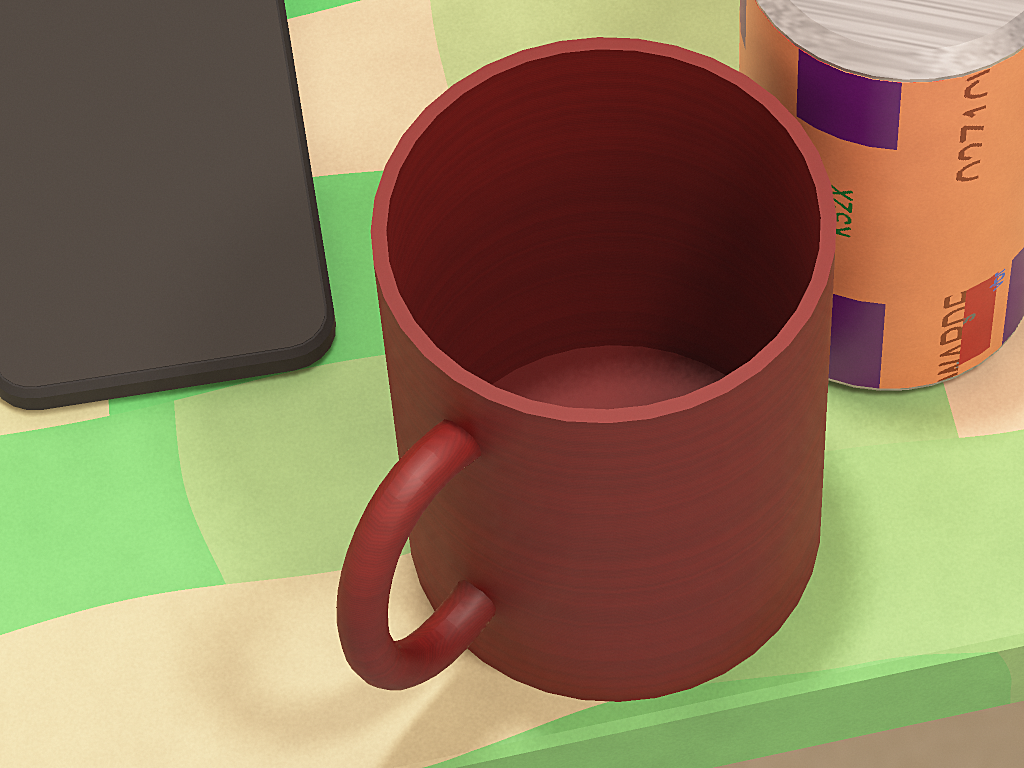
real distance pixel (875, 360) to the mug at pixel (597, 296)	2.4 inches
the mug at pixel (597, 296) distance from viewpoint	32.9 inches
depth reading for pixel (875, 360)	32.9 inches
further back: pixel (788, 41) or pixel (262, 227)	pixel (262, 227)
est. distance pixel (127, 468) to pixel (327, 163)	3.5 inches
